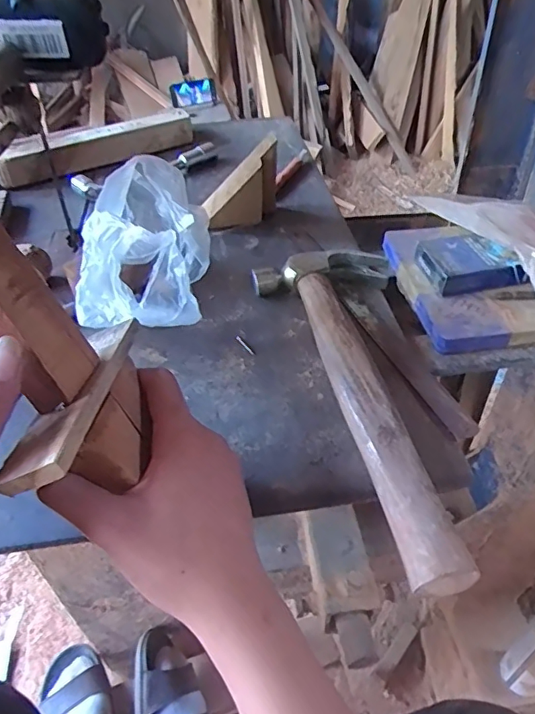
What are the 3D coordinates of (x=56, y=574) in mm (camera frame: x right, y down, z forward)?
(-271, 279, 673)

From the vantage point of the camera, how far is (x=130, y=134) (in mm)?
788

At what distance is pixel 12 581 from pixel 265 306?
1142 mm

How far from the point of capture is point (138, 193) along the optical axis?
511 millimetres

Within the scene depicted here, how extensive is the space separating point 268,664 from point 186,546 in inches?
2.66

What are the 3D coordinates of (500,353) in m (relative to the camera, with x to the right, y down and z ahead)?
(0.196, -0.003, 0.441)

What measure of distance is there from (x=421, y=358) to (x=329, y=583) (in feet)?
1.136

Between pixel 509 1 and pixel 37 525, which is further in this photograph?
pixel 509 1

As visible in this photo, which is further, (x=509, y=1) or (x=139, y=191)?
(x=509, y=1)

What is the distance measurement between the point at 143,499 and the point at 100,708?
0.720m

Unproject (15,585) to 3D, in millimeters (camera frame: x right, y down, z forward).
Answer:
(-601, 544, 1250)

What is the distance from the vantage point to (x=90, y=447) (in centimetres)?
25.0

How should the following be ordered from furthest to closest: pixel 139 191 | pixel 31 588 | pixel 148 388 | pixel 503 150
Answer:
pixel 31 588
pixel 503 150
pixel 139 191
pixel 148 388

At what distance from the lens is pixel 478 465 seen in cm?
75.5

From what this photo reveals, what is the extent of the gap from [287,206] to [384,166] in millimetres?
2351

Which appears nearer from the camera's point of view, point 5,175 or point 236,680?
point 236,680

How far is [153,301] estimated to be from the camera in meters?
0.404

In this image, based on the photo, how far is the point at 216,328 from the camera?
0.471m

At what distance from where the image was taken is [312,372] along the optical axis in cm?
42.2

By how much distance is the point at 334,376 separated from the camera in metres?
0.393

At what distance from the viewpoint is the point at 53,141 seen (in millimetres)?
764

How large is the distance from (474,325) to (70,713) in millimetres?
802

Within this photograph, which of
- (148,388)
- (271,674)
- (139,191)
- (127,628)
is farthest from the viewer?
(127,628)
